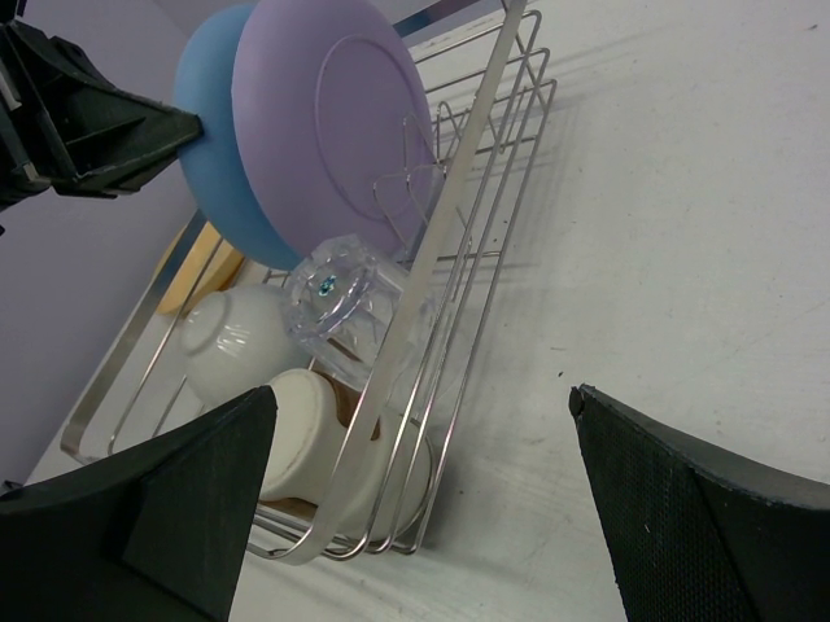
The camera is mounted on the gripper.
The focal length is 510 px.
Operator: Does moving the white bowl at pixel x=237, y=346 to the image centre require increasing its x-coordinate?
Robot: yes
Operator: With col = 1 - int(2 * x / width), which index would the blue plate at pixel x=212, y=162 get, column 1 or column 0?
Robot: column 1
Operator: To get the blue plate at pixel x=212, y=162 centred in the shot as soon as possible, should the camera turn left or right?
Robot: left
